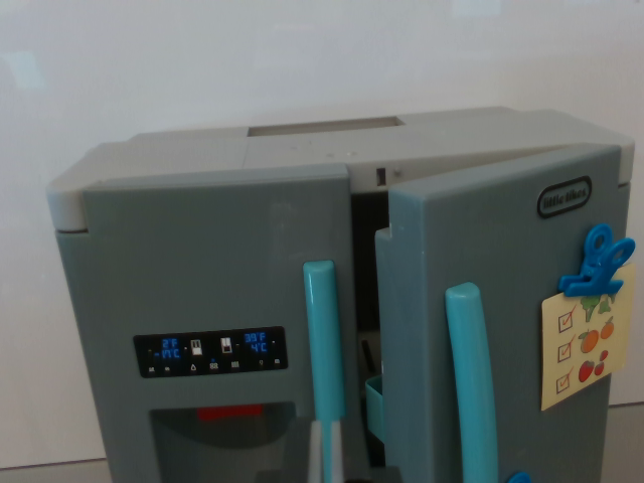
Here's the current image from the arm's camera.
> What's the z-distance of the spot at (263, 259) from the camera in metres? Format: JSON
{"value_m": 0.337}
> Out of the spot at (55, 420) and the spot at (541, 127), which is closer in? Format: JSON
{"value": "spot at (541, 127)"}
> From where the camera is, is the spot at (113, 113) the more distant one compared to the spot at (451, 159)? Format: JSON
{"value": true}
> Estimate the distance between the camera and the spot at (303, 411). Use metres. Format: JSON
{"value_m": 0.371}
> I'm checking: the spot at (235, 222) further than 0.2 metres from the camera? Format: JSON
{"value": true}
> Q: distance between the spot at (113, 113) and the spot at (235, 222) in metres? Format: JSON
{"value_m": 0.292}
